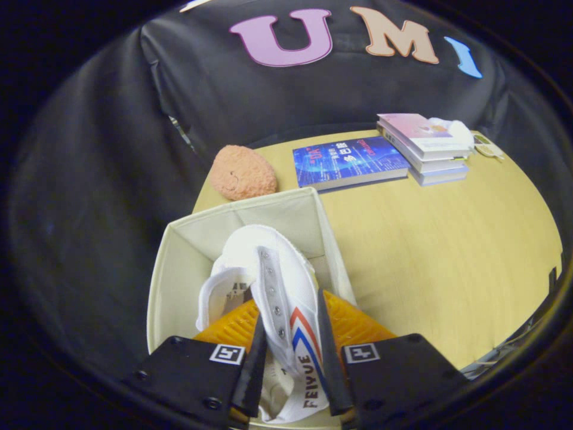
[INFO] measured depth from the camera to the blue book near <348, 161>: 0.422 m
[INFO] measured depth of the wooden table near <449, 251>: 0.253 m
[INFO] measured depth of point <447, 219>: 0.295 m
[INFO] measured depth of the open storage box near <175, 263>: 0.215 m
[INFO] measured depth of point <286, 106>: 0.596 m
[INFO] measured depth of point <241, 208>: 0.216 m
